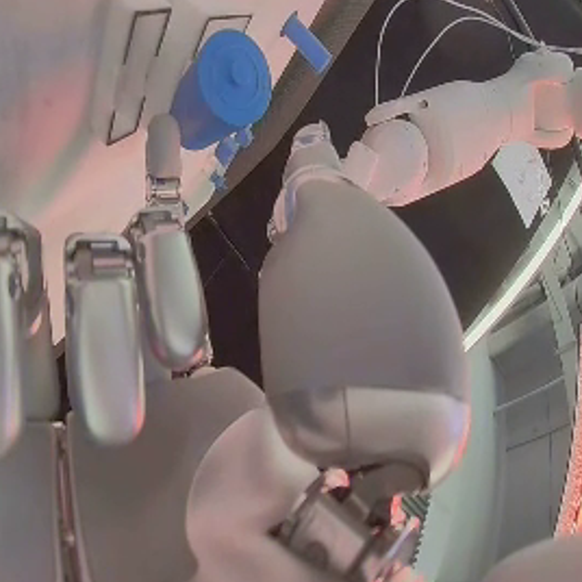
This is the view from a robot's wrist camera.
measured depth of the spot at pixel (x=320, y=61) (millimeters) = 201
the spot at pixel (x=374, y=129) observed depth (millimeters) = 339
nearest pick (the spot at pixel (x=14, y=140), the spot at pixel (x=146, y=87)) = spot at pixel (x=14, y=140)
